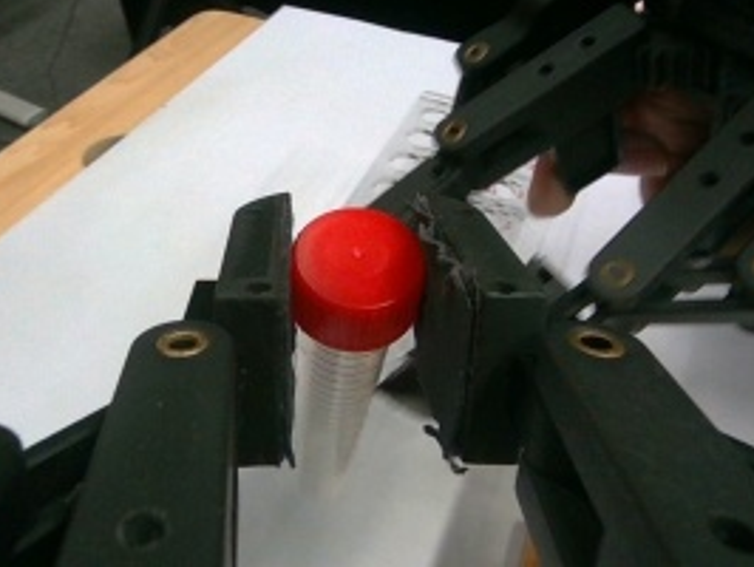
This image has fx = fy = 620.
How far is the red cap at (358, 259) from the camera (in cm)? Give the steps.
True span ≈ 2.1 cm
Endpoints: (358, 208), (358, 350)
Span in the image = 350 − 208 = 142 px
Depth = focal length × true span / span in the image = 620 × 2.1 / 142 = 9.2 cm
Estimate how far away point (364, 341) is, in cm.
9.1
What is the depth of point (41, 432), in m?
0.30
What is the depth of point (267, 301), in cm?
7.2
